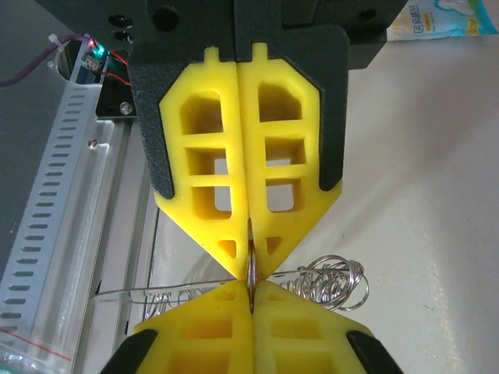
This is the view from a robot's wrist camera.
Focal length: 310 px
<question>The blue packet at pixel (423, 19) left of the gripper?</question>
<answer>Nope</answer>
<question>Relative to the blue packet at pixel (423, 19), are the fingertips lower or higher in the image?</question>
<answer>Lower</answer>
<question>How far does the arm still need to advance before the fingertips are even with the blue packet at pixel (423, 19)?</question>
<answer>About 33.1 centimetres</answer>
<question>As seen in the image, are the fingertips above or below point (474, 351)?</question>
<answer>Above</answer>
